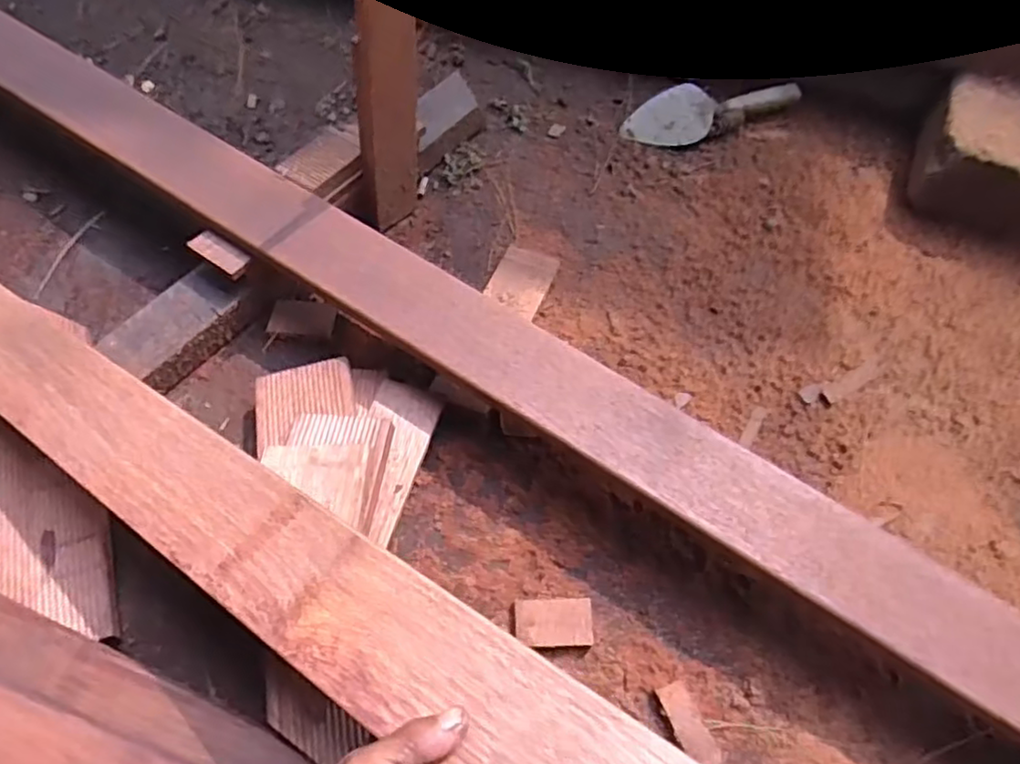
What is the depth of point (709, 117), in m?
0.90
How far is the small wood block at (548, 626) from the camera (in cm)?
55.5
